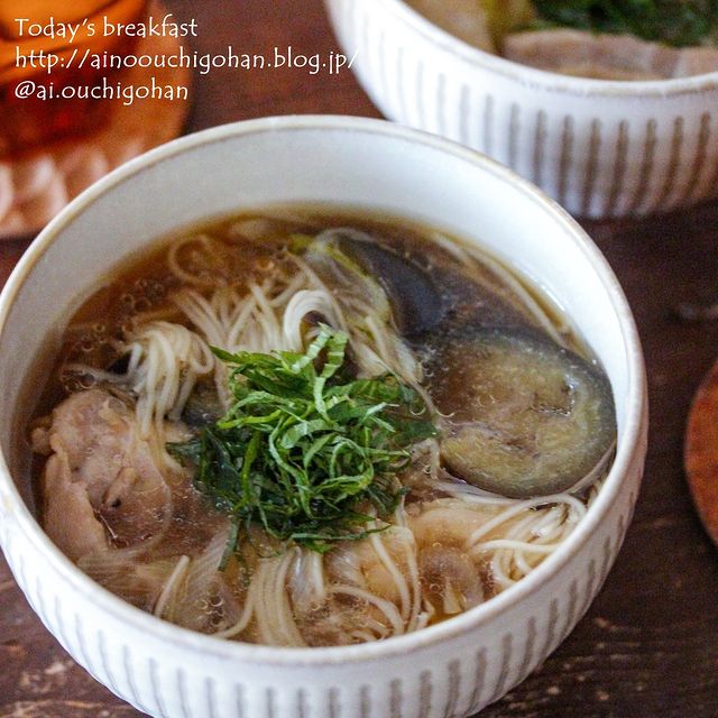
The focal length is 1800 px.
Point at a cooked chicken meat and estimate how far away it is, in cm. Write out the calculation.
Position in the image: (98, 475)
Endpoints: (82, 392), (111, 542)
Apparent span = √((111 - 82)² + (542 - 392)²) = 153 px
Actual span ≈ 3.2 cm
Depth = focal length · actual span / apparent span = 1800 · 3.2 / 153 = 37.6 cm
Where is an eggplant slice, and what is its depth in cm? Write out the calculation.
Position in the image: (521, 413)
Endpoints: (429, 359), (604, 460)
Apparent span = √((604 - 429)² + (460 - 359)²) = 202 px
Actual span ≈ 4.3 cm
Depth = focal length · actual span / apparent span = 1800 · 4.3 / 202 = 38.3 cm
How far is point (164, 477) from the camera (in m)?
0.374
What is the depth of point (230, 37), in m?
0.500
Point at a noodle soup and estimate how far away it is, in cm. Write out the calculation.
Position in the image: (318, 429)
Endpoints: (35, 442), (614, 415)
Apparent span = √((614 - 35)² + (442 - 415)²) = 580 px
Actual span ≈ 12.2 cm
Depth = focal length · actual span / apparent span = 1800 · 12.2 / 580 = 37.9 cm
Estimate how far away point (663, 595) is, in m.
0.403
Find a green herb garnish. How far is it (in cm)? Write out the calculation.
Position in the image: (306, 445)
Endpoints: (196, 475), (425, 412)
Apparent span = √((425 - 196)² + (475 - 412)²) = 238 px
Actual span ≈ 4.9 cm
Depth = focal length · actual span / apparent span = 1800 · 4.9 / 238 = 37.1 cm
